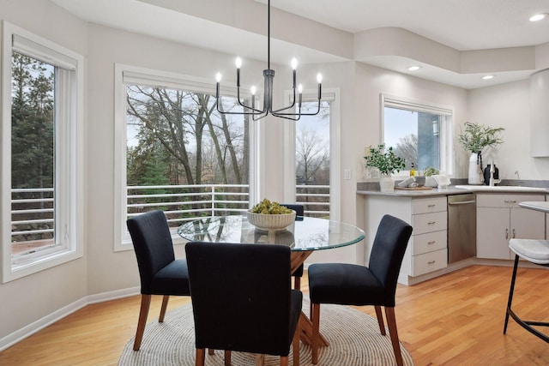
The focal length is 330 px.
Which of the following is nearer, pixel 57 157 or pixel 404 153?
pixel 57 157

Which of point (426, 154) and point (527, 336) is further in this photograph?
point (426, 154)

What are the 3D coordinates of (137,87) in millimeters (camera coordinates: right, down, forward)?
(-1253, -872, 3057)

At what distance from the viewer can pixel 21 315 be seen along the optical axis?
221cm

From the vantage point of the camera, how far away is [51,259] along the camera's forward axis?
2.44 metres

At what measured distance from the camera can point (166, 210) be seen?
325 cm

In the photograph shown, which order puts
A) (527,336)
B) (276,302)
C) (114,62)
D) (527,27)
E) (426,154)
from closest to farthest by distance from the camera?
(276,302) < (527,336) < (114,62) < (527,27) < (426,154)

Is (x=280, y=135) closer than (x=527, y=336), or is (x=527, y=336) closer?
(x=527, y=336)

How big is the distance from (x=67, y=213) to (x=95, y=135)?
673 millimetres

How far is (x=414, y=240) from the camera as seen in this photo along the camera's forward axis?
3287 mm

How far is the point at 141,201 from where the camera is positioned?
3125mm

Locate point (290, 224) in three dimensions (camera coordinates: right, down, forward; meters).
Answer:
(0.09, 0.24, 1.98)

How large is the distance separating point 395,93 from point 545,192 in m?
1.97

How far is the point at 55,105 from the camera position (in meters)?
2.63

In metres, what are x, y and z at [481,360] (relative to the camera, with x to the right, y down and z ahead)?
(1.23, 1.05, 1.98)

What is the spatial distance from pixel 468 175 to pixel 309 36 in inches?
123

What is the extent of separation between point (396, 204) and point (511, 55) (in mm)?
2486

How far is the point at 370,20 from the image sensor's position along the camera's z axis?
10.8 feet

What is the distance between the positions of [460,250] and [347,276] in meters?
2.46

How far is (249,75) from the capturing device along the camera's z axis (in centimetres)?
349

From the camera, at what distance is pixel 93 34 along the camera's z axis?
9.05ft

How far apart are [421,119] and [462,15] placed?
58.5 inches

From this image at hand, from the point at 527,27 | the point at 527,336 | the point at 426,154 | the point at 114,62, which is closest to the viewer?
the point at 527,336
